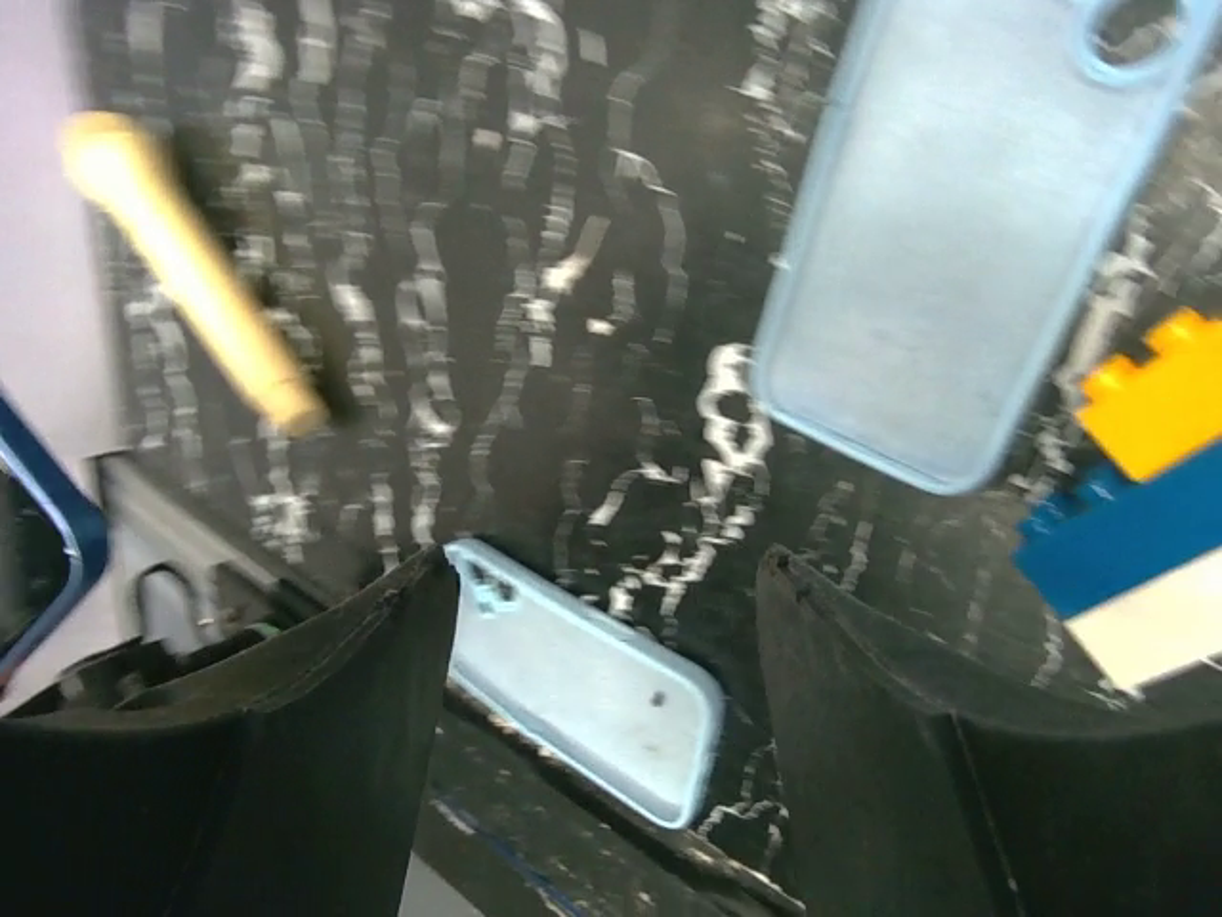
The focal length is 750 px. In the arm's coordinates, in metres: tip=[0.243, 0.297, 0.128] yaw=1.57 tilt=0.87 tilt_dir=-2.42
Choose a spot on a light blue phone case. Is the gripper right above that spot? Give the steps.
Light blue phone case: at (982, 157)
Spot straight below the gripper: (830, 457)
Offset right in the picture ≈ 0.036 m
Offset up in the picture ≈ 0.086 m
Picture right, in the arm's axes = (cos(yaw), sin(yaw)) = (cos(1.57), sin(1.57)) = (0.001, 1.000)
Picture up, in the arm's axes = (-sin(yaw), cos(yaw)) = (-1.000, 0.001)
Move = offset right × picture right + offset up × picture up = 0.036 × (0.001, 1.000) + 0.086 × (-1.000, 0.001) = (-0.086, 0.036) m
Goal = tip + move = (0.243, 0.297) + (-0.086, 0.036) = (0.157, 0.333) m
Distance to move = √((-0.086)² + 0.036²) = 0.093 m
Lined up (within 0.02 m)? 0.093 ≥ 0.02, so no
